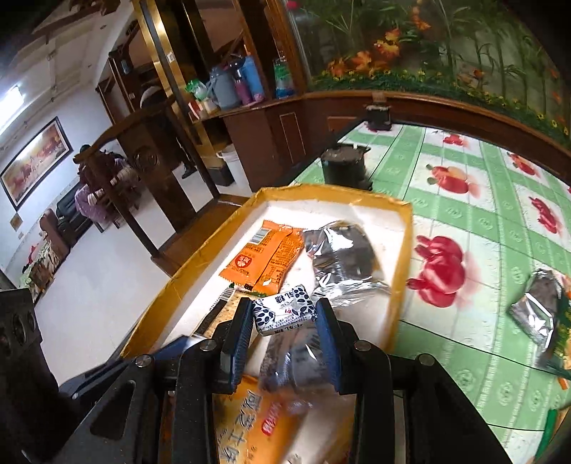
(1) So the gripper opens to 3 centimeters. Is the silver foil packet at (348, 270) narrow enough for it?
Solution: No.
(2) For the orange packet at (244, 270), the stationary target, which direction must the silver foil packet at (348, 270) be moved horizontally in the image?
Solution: Left.
